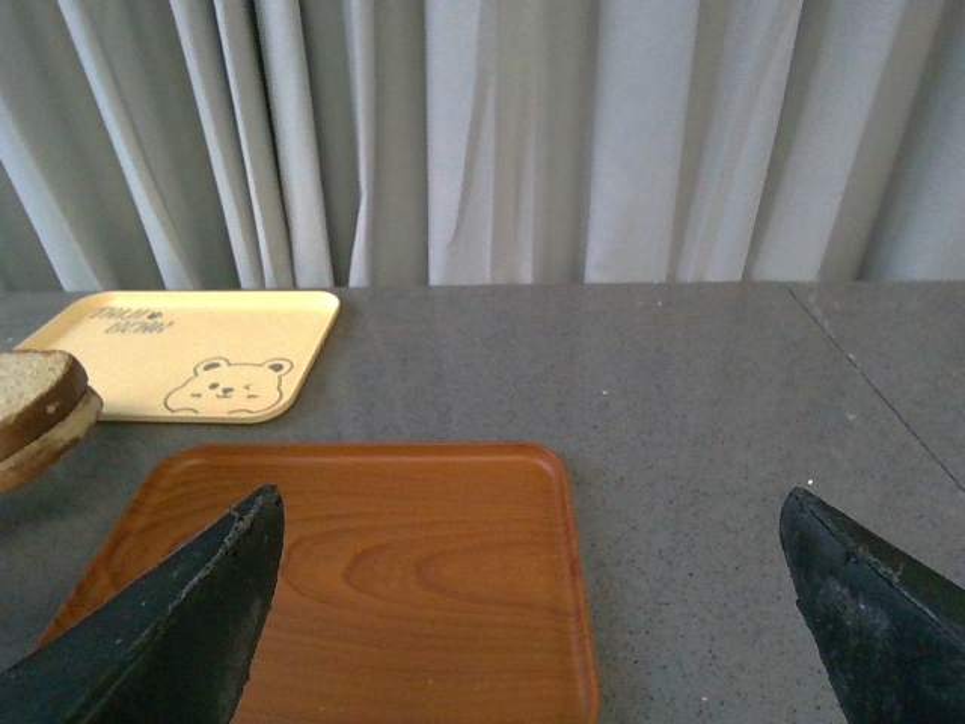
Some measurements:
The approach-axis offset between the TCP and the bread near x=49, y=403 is 24.3 cm.
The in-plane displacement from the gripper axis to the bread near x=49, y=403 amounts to 28.7 cm to the left and 14.1 cm down.
